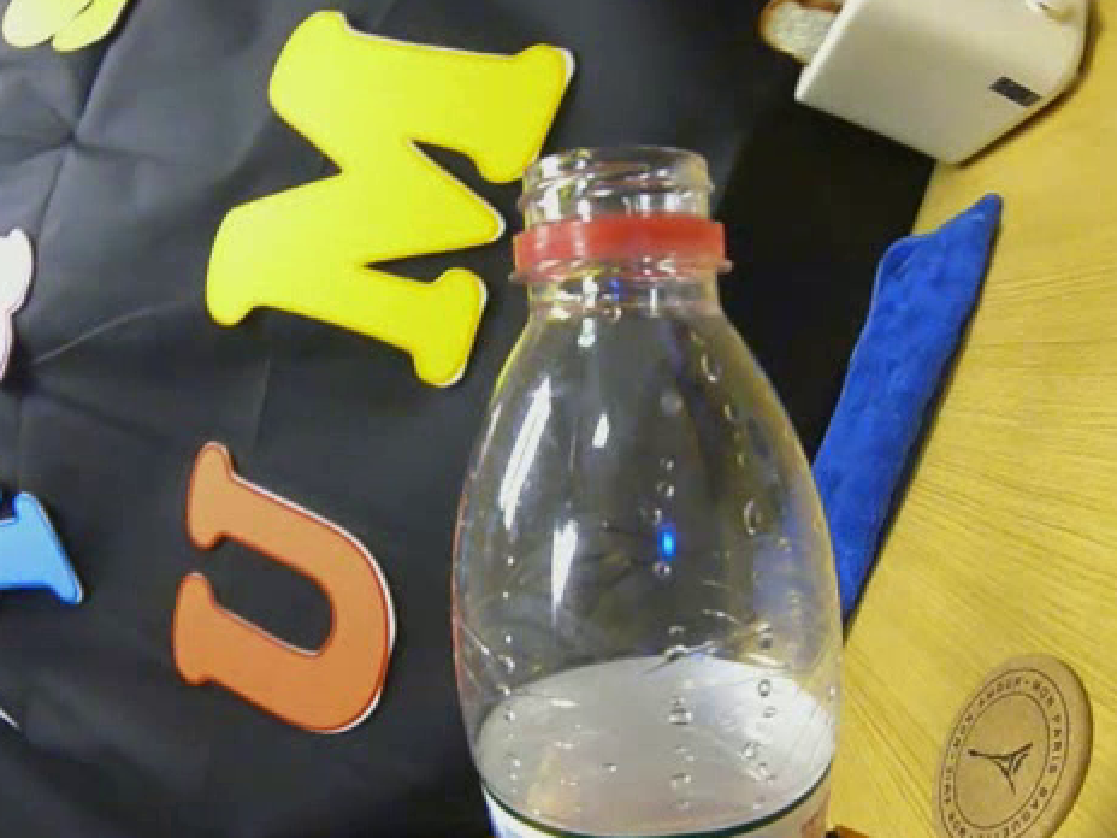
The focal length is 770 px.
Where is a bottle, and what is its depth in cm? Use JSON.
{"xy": [648, 641], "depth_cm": 9.9}
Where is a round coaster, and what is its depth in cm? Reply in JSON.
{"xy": [1024, 726], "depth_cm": 26.8}
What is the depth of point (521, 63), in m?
0.562
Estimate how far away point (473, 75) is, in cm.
56.4
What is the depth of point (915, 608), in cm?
40.0
